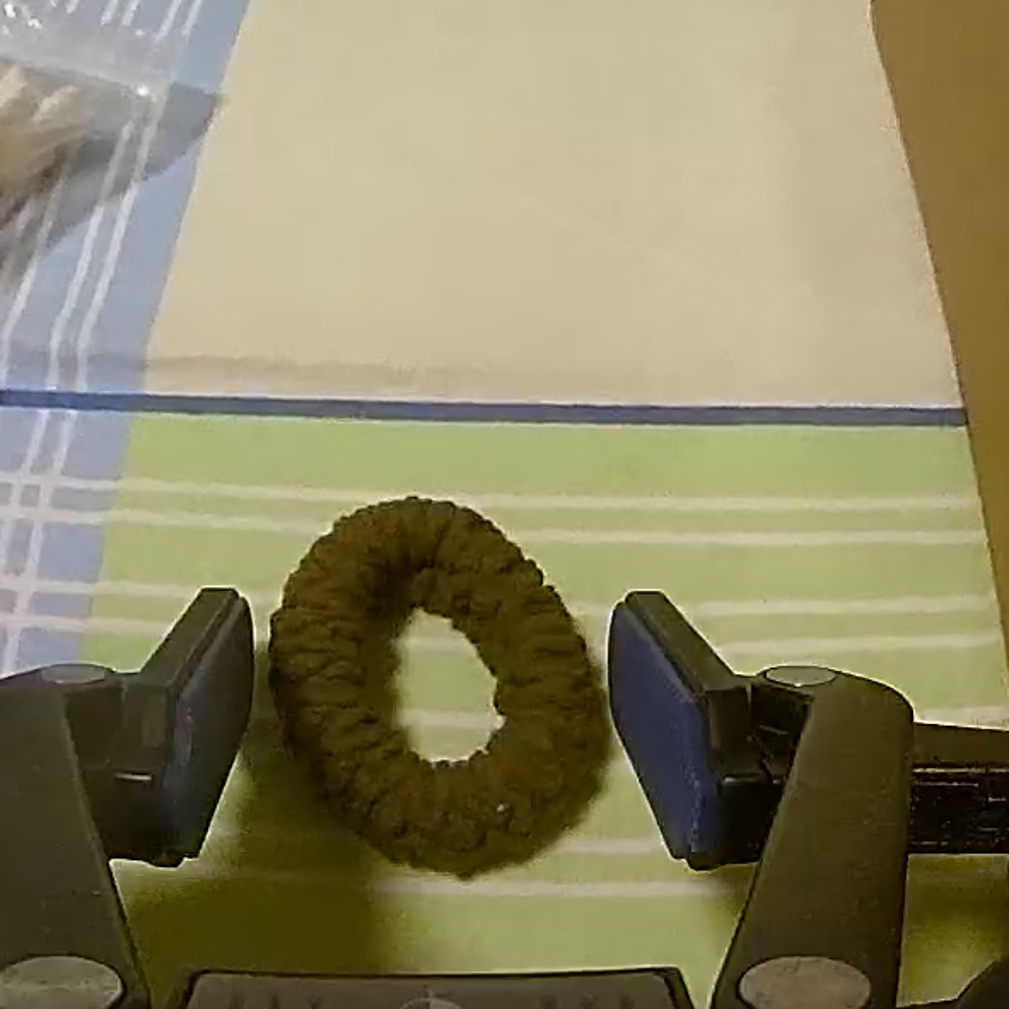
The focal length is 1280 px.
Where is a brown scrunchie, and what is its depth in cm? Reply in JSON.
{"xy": [398, 555], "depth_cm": 17.3}
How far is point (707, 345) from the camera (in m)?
0.205
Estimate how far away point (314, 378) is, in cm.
20.4
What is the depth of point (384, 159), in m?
0.234
